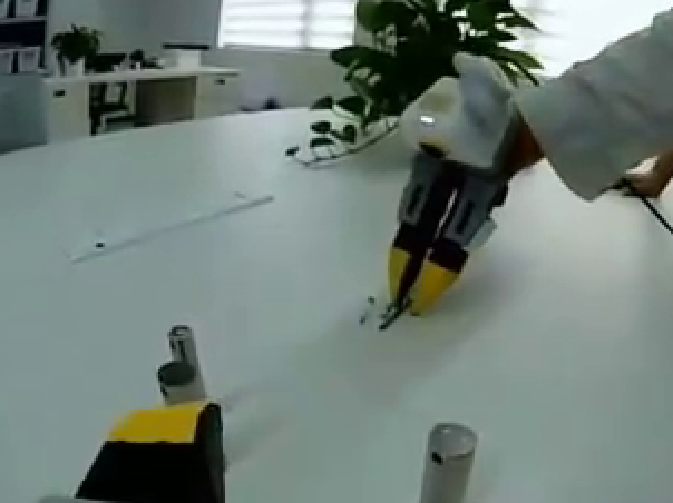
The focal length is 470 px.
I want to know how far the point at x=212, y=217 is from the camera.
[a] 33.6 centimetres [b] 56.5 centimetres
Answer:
b
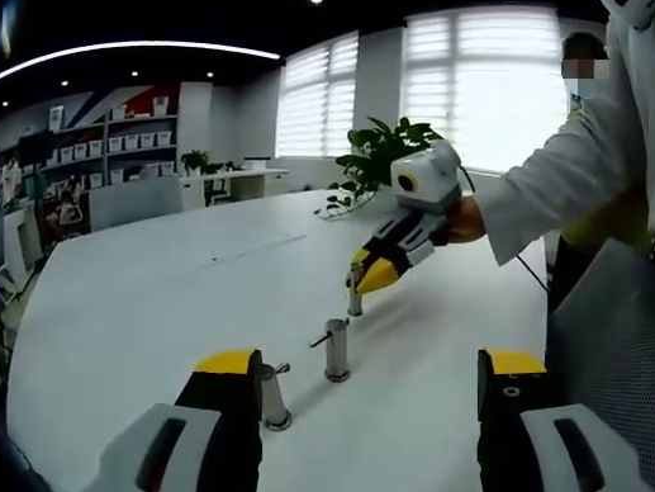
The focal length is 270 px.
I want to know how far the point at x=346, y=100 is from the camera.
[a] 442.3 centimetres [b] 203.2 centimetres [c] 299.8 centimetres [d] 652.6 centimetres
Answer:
c
